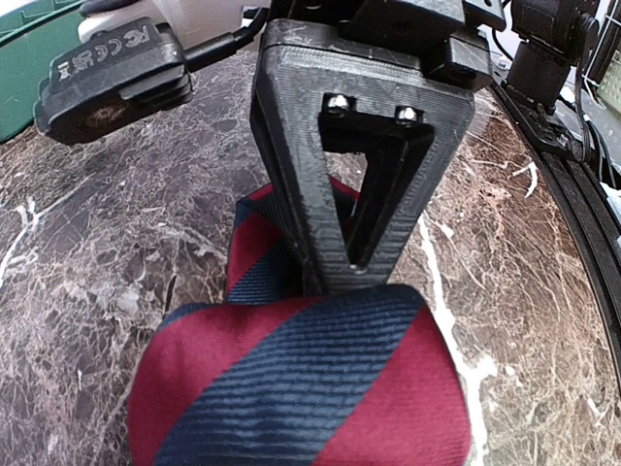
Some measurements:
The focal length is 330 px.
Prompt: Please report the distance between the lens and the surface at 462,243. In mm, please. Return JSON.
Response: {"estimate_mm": 161}

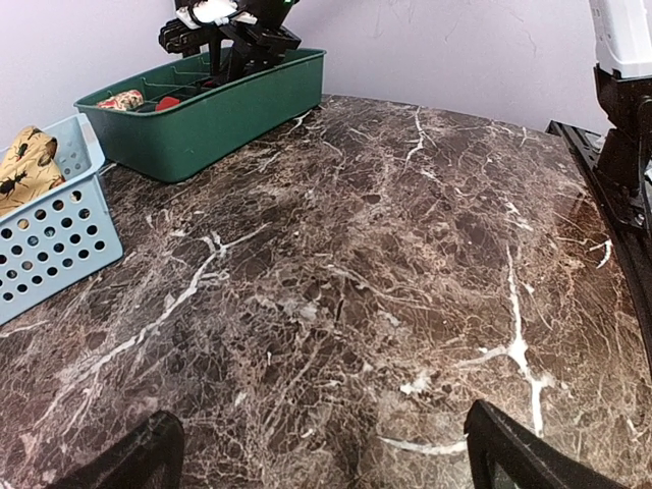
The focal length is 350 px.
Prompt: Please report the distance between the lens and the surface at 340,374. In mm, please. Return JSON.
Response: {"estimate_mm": 181}

